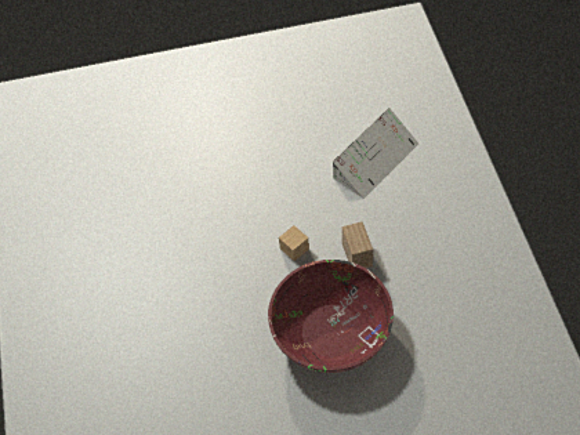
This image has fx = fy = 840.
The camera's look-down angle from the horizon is 55°.
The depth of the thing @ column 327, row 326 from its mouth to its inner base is 4.4 centimeters.
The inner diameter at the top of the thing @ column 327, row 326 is 13.2 centimeters.
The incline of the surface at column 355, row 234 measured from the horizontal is 0°.
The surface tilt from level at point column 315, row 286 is 47°.
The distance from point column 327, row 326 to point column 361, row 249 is 9.8 centimeters.
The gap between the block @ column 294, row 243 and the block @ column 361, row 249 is 4.0 centimeters.
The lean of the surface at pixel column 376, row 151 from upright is 56°.
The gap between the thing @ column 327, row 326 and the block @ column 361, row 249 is 1.6 centimeters.
